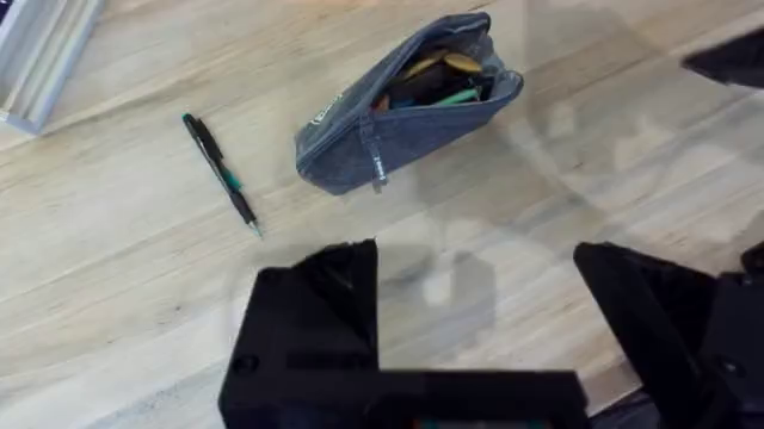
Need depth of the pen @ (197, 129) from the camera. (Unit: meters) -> 0.435
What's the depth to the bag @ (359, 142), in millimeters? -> 385
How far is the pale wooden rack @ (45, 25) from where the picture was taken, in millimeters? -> 419
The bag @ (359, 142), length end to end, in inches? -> 9.2
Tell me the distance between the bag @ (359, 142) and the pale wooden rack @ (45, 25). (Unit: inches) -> 12.9
